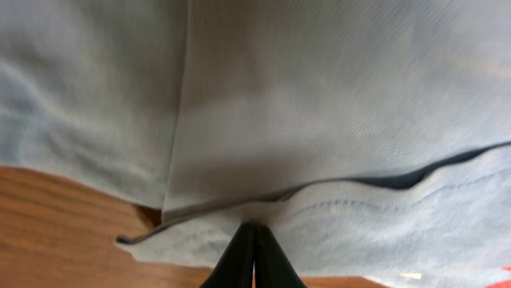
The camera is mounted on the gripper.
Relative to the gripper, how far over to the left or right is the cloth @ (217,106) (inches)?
left by 0.4
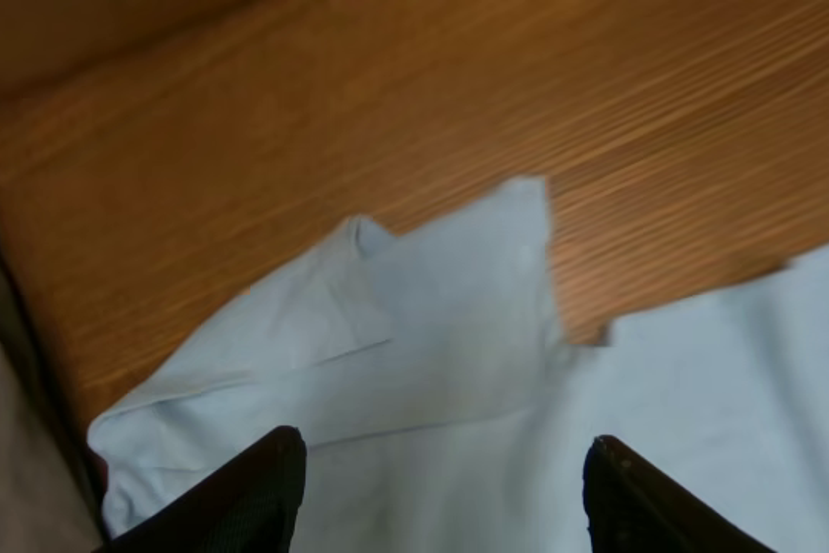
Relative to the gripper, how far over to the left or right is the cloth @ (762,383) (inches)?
right by 5.8
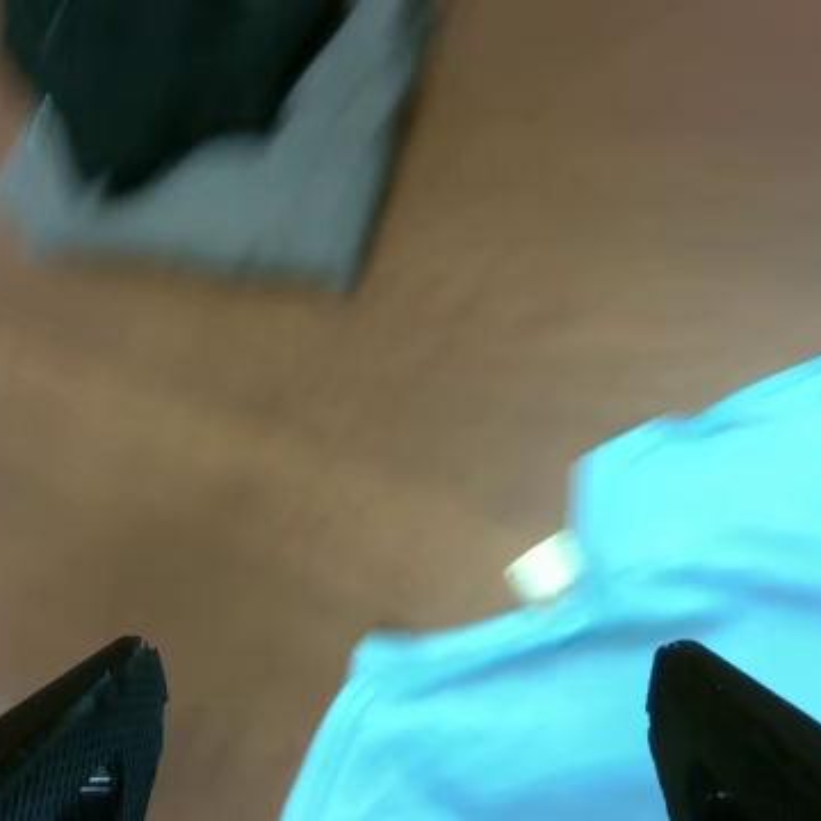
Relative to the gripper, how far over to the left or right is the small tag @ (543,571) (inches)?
right by 2.8
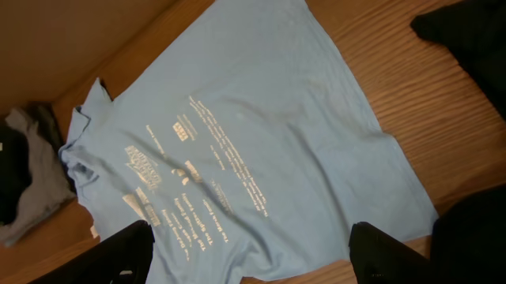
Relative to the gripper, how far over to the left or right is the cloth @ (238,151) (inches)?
left by 1.0
